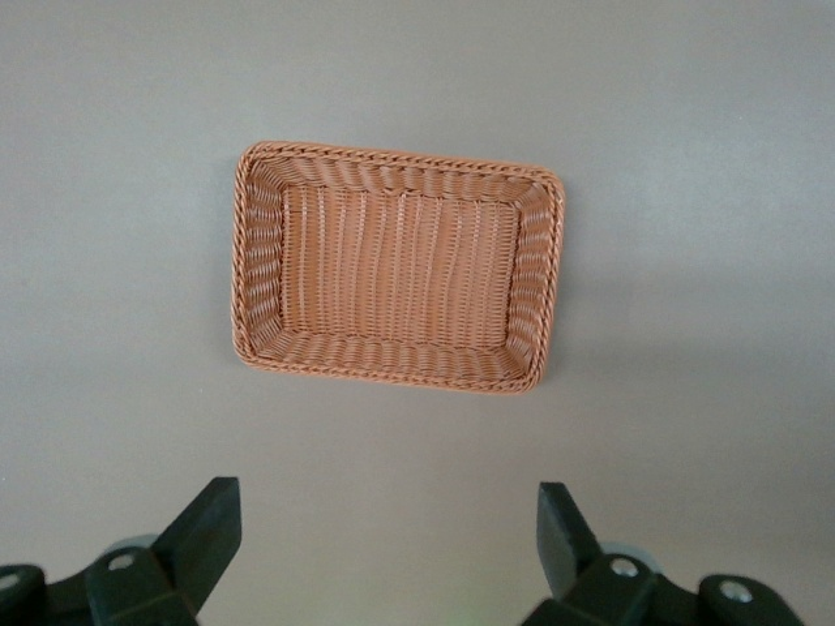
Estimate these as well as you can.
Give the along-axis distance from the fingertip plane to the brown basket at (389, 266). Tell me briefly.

About 17.3 inches.

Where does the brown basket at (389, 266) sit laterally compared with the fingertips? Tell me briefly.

My estimate is 1.1 inches to the left.

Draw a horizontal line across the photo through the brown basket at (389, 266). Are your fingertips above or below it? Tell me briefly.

The fingertips appear below the brown basket at (389, 266) in the photo.

